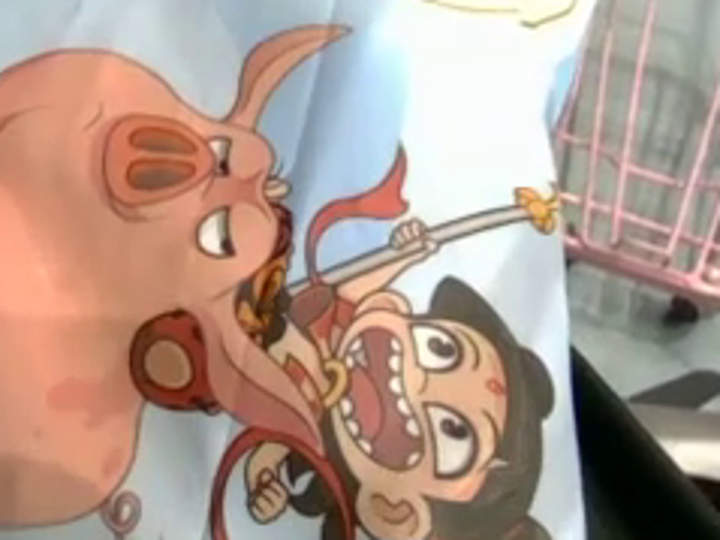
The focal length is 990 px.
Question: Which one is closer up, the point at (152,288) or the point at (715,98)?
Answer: point at (152,288)

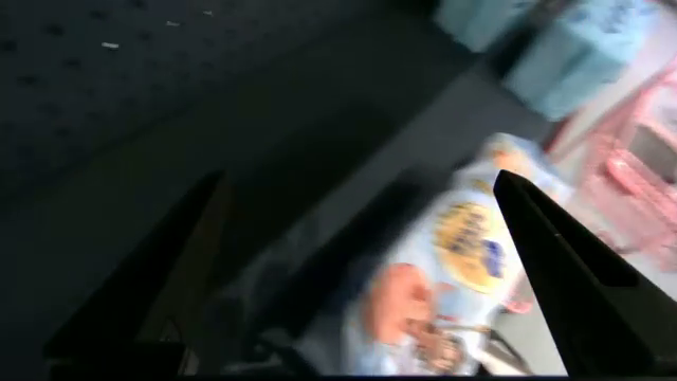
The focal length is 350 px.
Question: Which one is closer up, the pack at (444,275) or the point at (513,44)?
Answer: pack at (444,275)

